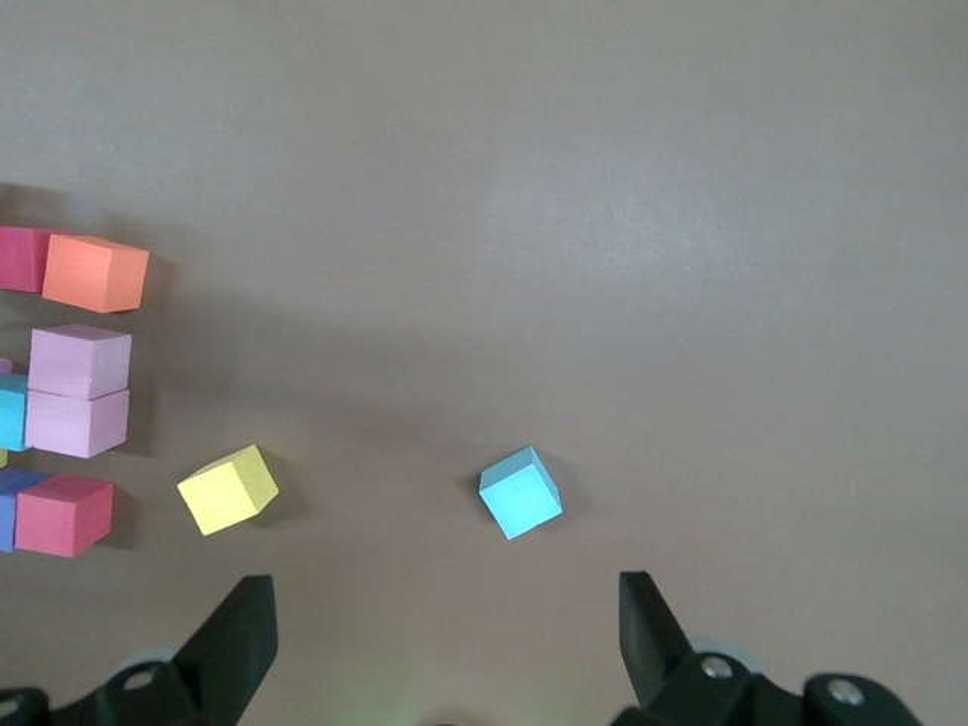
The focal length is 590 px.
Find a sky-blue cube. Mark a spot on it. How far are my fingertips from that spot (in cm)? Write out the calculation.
Where the fingertips would meet: at (449, 578), depth: about 16.4 cm
Sky-blue cube: at (519, 492), depth: about 57.1 cm
Forward = object depth - fingertip depth = 57.1 - 16.4 = 40.7 cm
Right of the fingertips: about 4.2 cm
Down from the fingertips: about 6.4 cm
Straight-line distance = sqrt(forward^2 + right^2 + down^2) = sqrt(40.7^2 + 4.2^2 + 6.4^2) = 41.4 cm
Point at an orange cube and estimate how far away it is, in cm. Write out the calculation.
Position in the image: (96, 273)
Edge pixels: (89, 309), (101, 239)
Size in the image = sqrt((101 - 89)^2 + (309 - 239)^2) = 71 px
Actual size: about 6.8 cm
Distance from the camera = focal length * actual size / size in the image = 590 * 6.8 / 71 = 56.5 cm
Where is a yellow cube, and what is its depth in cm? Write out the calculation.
Position in the image: (227, 492)
Edge pixels: (214, 462), (243, 519)
Size in the image = sqrt((243 - 214)^2 + (519 - 462)^2) = 64 px
Actual size: about 6.4 cm
Distance from the camera = focal length * actual size / size in the image = 590 * 6.4 / 64 = 59.0 cm
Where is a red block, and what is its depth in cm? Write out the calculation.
Position in the image: (62, 513)
Edge pixels: (62, 555), (66, 475)
Size in the image = sqrt((66 - 62)^2 + (555 - 475)^2) = 80 px
Actual size: about 8.4 cm
Distance from the camera = focal length * actual size / size in the image = 590 * 8.4 / 80 = 62.0 cm
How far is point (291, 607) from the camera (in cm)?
66.6
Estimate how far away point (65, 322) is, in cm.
61.8
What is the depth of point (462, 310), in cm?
60.2
